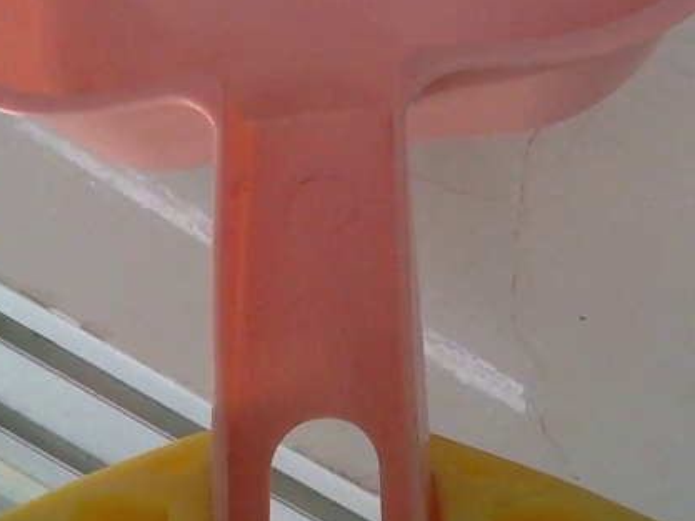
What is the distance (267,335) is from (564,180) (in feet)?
0.36

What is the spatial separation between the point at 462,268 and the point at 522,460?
6.0 cm

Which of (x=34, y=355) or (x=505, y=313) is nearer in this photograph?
(x=505, y=313)

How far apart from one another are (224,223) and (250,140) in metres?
0.01

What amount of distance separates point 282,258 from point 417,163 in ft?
0.31

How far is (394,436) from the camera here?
0.08 metres

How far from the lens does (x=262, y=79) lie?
0.487 ft

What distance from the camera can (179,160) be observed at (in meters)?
0.12

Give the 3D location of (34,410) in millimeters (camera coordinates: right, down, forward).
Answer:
(-100, 48, 205)

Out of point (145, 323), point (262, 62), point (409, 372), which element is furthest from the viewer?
point (145, 323)

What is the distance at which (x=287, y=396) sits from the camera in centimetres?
8.3

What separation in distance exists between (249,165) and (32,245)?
129mm

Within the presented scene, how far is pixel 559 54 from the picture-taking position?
3.59 inches

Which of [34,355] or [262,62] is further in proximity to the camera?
[34,355]

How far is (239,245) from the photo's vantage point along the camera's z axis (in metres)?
0.09

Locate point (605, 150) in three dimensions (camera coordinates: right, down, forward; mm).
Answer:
(65, -28, 166)

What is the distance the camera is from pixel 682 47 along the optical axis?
0.517ft

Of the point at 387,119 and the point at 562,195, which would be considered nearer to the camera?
the point at 387,119

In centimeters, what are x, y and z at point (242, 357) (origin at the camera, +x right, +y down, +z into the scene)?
(-1.3, 1.2, 8.3)

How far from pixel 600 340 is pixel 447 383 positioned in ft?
0.14

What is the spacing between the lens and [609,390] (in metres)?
0.18

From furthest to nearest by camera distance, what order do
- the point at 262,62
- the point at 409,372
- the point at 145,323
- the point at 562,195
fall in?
the point at 145,323, the point at 562,195, the point at 262,62, the point at 409,372

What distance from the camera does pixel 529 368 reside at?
183 mm
